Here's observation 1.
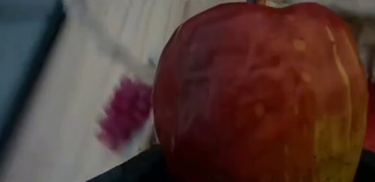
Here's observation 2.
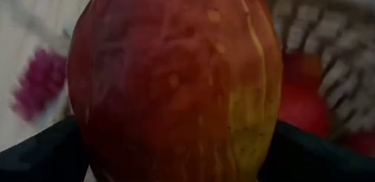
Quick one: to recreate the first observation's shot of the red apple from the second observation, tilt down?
No.
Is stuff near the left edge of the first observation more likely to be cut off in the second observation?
Yes.
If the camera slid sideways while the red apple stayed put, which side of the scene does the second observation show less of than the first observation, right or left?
Left.
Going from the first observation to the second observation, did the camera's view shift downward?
Yes.
